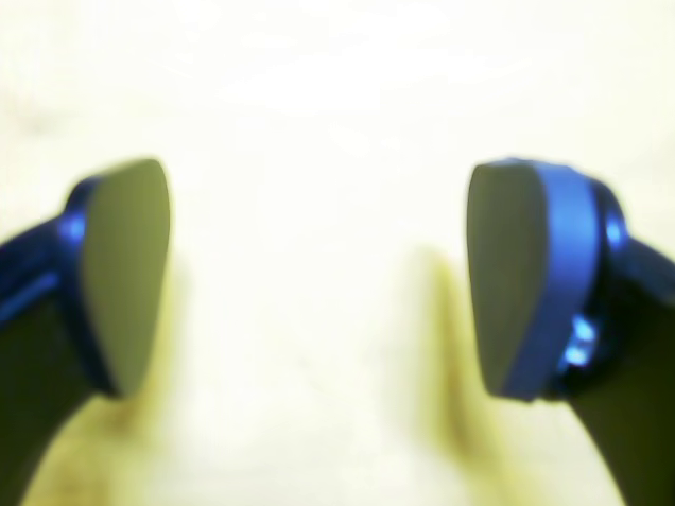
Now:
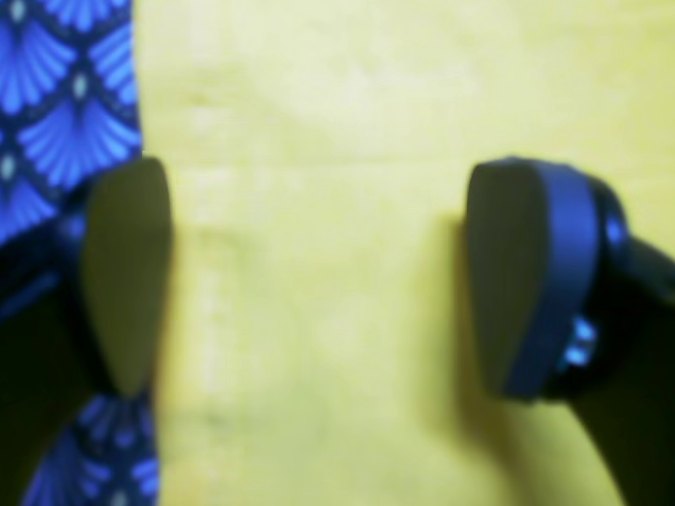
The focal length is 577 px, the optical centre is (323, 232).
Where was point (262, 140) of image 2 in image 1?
[140, 453]
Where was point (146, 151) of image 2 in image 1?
hidden
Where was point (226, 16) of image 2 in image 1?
hidden
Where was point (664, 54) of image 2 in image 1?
hidden
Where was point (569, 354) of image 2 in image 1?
on the gripper
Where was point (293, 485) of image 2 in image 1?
out of view
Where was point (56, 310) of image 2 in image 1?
on the gripper
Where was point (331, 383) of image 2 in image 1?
out of view
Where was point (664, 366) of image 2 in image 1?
on the gripper
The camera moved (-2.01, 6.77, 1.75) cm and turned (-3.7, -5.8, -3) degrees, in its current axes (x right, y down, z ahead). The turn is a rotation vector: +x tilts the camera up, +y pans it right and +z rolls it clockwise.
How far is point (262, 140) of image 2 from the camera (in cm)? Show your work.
In image 1: (140, 453)
Lens distortion: small
Corrected for the turn = (140, 453) rotated by (3.7, 5.8, 3) degrees = (196, 398)
Parallax in y = 398 - 140 = 258 px
Pixels from centre = 398 - 232 = 166 px
Depth = (focal length * move down - pixels from centre * move ahead) / parallax = (577 * 6.77 - 166 * 1.75) / 258 = (3906.29 - 290.5) / 258 = 3615.79 / 258 = 14.0 cm
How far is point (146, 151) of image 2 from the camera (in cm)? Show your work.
In image 1: hidden, so can't triangulate
Depth ~ 14.0 cm
